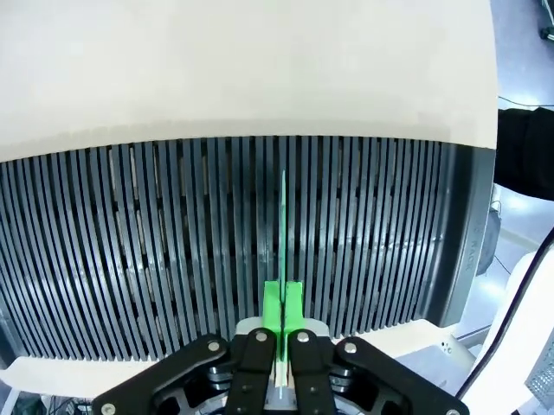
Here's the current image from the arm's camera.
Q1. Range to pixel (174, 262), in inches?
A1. 8.4 inches.

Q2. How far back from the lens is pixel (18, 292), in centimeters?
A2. 18.8 centimeters.

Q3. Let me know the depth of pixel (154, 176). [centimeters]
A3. 19.3 centimeters.

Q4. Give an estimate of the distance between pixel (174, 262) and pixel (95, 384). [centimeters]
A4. 18.7 centimeters.

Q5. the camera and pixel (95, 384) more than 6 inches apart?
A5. Yes.

